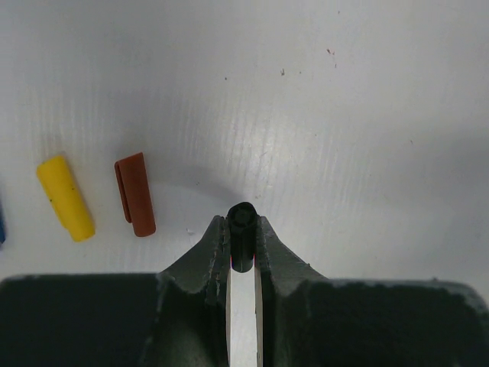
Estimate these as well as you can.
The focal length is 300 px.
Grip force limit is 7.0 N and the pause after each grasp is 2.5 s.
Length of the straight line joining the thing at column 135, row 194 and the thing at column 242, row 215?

5.5 centimeters

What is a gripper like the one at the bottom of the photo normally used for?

Grasping and moving objects.

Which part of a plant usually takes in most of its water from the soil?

The roots usually take in most of a plant's water.

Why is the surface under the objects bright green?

The surface is not green; it is a pale grey or white.

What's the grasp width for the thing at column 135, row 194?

1.5 centimeters

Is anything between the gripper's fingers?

Yes, a small dark object with a reddish lower end is between the fingers.

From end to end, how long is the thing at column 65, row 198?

4.1 centimeters

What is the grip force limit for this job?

The grip force limit is 7.0 N.

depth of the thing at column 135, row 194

14.4 centimeters

